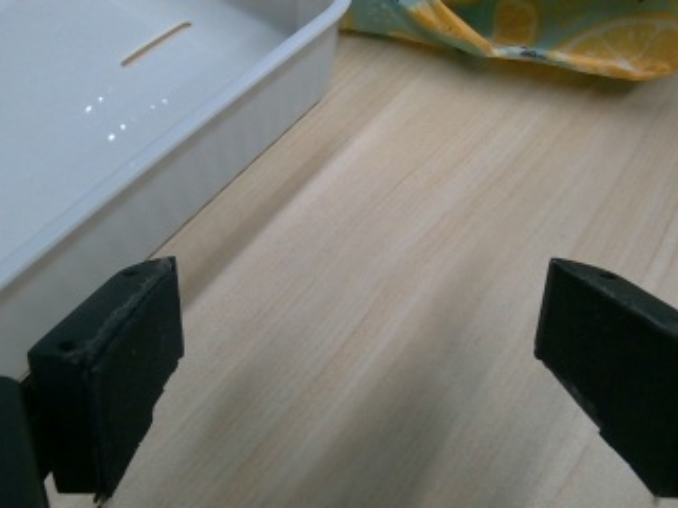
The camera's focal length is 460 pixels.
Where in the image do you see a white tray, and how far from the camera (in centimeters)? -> (x=221, y=128), 12.5 centimeters
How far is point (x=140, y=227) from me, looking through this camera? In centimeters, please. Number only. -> 12.3
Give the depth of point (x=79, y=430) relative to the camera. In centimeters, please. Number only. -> 6.0
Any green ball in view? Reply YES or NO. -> NO.
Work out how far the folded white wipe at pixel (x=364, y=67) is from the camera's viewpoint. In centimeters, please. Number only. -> No folded white wipe in view.
